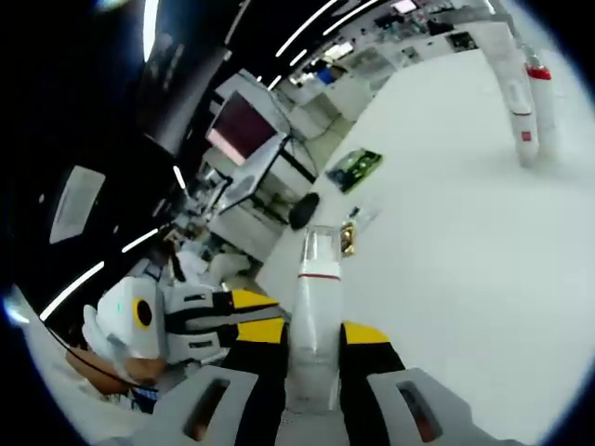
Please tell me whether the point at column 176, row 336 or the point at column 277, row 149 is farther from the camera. The point at column 277, row 149
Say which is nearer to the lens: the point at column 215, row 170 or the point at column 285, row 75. The point at column 215, row 170
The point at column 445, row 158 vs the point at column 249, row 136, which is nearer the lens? The point at column 445, row 158
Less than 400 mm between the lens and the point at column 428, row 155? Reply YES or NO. YES
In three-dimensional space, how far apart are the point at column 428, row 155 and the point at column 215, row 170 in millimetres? 1337 mm
